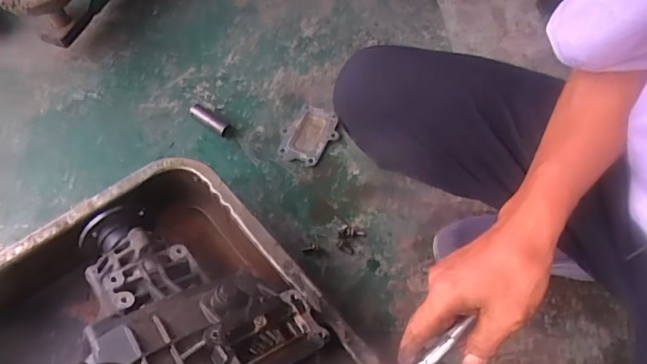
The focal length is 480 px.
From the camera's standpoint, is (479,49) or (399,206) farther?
(479,49)

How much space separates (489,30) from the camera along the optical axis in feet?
3.380

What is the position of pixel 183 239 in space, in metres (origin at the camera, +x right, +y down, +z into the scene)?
(-0.230, 0.095, 0.788)

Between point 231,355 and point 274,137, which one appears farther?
point 274,137

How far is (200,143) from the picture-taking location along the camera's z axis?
83.7cm

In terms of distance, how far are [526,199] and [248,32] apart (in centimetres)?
74.7

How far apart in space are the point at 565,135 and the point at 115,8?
2.900 feet

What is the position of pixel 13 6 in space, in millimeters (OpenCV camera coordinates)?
(-507, -287, 766)

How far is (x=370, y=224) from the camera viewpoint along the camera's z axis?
0.767 m

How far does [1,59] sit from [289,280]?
27.79 inches

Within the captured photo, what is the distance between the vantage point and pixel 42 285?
2.055 feet

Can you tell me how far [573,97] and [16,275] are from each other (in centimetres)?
65.3

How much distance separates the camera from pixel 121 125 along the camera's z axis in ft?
2.761

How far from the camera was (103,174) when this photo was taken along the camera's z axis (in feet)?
2.624

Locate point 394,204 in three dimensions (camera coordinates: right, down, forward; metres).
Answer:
(0.114, 0.036, 0.784)

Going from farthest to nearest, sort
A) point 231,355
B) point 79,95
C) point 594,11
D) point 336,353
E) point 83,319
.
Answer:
1. point 79,95
2. point 83,319
3. point 336,353
4. point 231,355
5. point 594,11

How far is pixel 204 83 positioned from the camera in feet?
2.960

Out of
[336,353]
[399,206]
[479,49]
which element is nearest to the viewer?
[336,353]

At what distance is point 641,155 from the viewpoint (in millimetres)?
346

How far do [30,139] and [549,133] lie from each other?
0.816 m

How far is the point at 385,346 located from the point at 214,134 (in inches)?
17.64

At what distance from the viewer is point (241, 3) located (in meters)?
1.004
